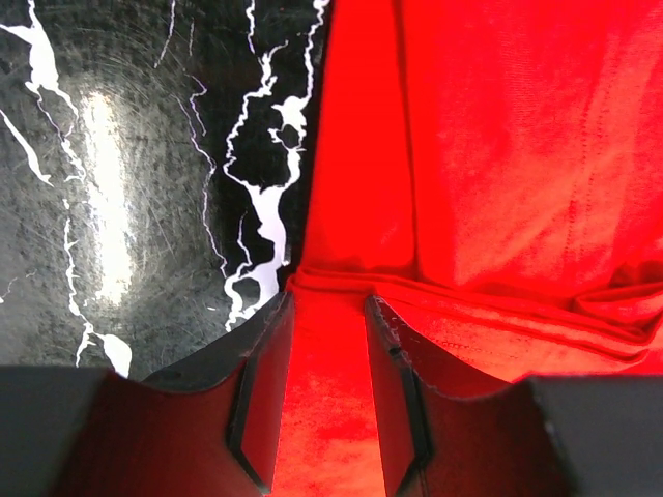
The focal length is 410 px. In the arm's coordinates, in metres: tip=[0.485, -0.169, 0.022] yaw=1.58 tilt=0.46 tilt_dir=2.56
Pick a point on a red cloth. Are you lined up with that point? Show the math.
Red cloth: pixel (487, 197)
Spot straight below the gripper: (327, 304)
Error right in the image: about 0.054 m
Error up in the image: about 0.040 m
Image right, in the arm's axes = (cos(yaw), sin(yaw)) = (cos(1.58), sin(1.58)) = (-0.009, 1.000)
Image up, in the arm's axes = (-sin(yaw), cos(yaw)) = (-1.000, -0.009)
Move = error right * image right + error up * image up = 0.054 * (-0.009, 1.000) + 0.040 * (-1.000, -0.009) = (-0.040, 0.054) m
Goal = tip + move = (0.485, -0.169) + (-0.040, 0.054) = (0.445, -0.115) m
Length of the move = sqrt((-0.040)^2 + 0.054^2) = 0.067 m
Lined up (within 0.02 m)? 0.067 >= 0.02, so no
